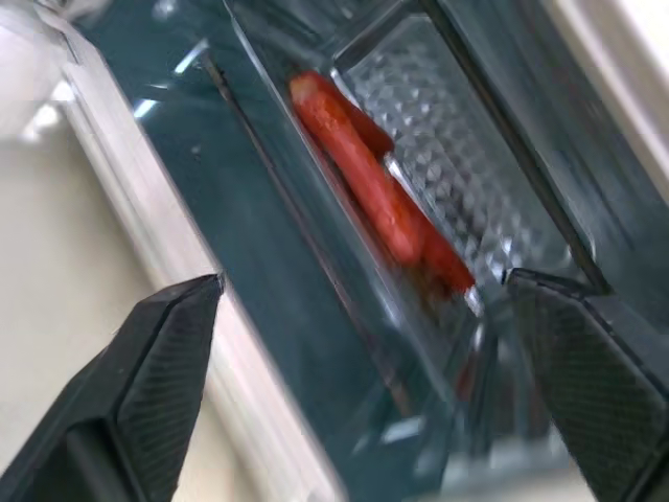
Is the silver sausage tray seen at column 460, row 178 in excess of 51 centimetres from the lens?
No
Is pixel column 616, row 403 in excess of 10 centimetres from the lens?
No
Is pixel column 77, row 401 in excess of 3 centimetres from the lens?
Yes
